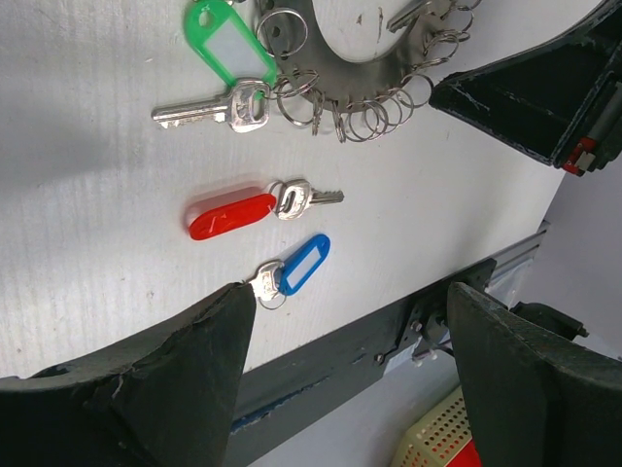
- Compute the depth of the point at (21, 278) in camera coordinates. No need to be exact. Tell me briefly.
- The distance from the camera to the point at (21, 278) is 6 inches.
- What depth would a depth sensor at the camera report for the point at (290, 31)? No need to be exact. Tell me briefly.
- The point at (290, 31) has a depth from the camera of 7 inches.
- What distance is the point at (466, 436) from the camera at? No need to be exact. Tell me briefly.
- From where the picture was taken, the point at (466, 436) is about 27 inches away.
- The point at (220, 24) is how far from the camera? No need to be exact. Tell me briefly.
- Along the camera's viewing axis, the point at (220, 24) is 6 inches out.
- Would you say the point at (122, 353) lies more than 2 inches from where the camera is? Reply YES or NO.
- YES
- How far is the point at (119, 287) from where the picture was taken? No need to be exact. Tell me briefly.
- The camera is separated from the point at (119, 287) by 8 inches.
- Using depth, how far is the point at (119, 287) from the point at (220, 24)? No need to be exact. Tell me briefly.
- From the point at (119, 287) to the point at (220, 24) it is 5 inches.
